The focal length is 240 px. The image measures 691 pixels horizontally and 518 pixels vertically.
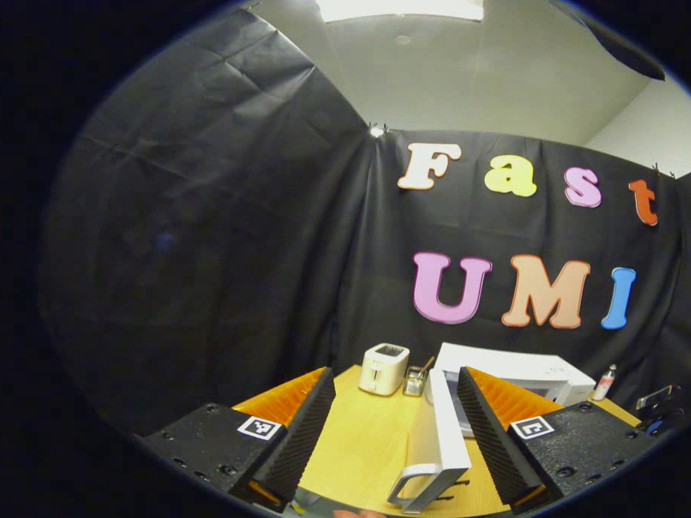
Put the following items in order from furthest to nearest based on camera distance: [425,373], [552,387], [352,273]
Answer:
[352,273] > [425,373] > [552,387]

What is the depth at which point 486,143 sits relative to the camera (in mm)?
877

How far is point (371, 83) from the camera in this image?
5.348ft

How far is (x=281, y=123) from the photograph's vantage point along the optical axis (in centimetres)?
64.7

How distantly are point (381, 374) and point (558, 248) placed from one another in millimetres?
818

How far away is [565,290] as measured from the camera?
22.93 inches

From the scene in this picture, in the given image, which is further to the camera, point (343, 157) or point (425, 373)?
point (343, 157)

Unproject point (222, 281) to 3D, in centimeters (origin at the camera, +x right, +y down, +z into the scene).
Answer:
(-32.5, 6.3, 56.8)

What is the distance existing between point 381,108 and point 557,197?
1.570 meters

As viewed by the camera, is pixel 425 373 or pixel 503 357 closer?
pixel 503 357

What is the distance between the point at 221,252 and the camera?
562 millimetres

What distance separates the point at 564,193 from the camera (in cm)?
64.7

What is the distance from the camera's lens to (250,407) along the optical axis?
0.303ft

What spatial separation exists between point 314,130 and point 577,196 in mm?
1116

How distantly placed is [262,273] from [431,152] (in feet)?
3.158

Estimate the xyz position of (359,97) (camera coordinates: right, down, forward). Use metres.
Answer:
(0.024, -1.623, 1.678)

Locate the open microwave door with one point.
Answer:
(436, 445)

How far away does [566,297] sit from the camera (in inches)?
22.65
